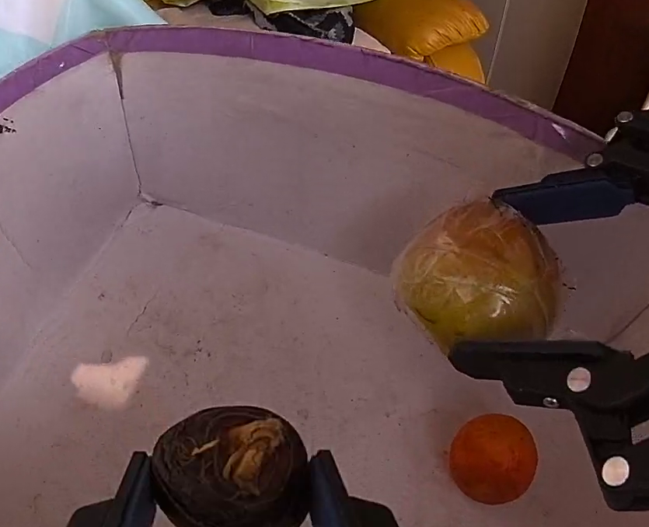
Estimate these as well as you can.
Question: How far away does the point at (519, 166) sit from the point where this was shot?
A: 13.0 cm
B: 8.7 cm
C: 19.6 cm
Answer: C

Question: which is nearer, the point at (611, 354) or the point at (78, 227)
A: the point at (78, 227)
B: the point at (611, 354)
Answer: B

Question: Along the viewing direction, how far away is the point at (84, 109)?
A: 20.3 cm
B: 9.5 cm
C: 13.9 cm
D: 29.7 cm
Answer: A

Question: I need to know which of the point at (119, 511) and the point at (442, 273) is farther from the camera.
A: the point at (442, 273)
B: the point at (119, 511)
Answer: A

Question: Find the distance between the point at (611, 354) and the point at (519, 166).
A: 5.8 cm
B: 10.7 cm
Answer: B

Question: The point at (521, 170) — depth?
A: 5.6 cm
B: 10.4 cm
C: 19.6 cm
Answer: C

